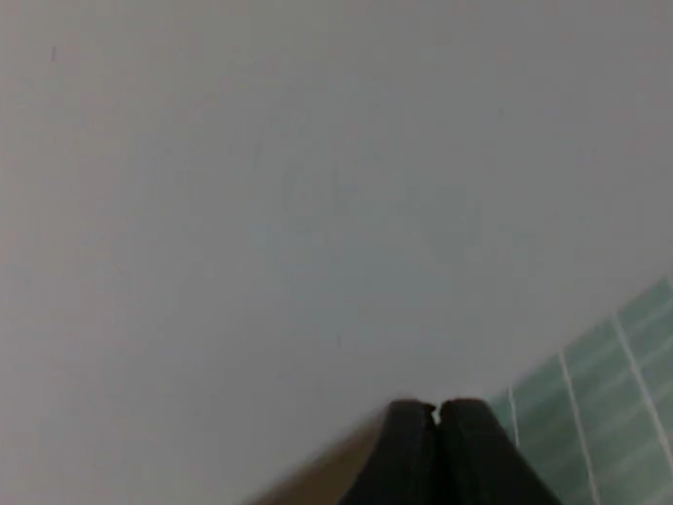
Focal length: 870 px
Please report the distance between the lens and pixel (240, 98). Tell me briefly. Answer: About 22.6 inches.
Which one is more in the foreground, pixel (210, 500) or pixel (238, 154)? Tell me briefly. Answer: Pixel (238, 154) is closer.
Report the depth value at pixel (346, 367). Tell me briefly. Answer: Approximately 26.1 inches.
